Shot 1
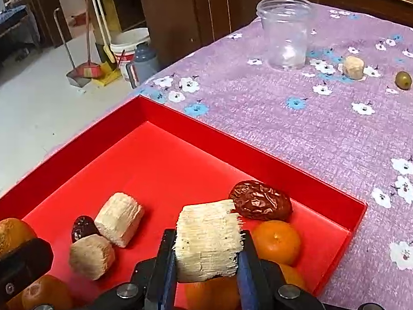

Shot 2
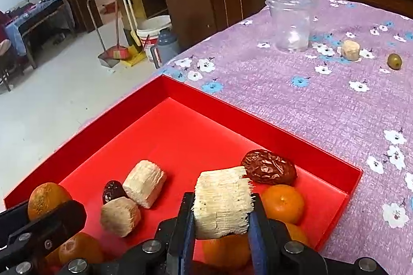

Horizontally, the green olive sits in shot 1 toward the right.
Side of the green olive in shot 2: right.
